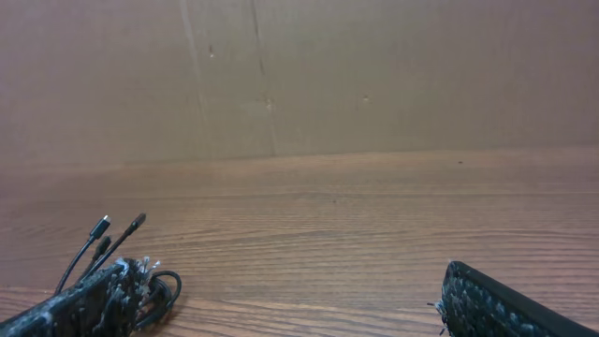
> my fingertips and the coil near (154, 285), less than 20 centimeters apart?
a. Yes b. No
b
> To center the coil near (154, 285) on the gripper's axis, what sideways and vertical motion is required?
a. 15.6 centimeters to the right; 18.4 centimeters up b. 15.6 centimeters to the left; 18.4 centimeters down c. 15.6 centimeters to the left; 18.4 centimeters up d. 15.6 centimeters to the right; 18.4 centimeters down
b
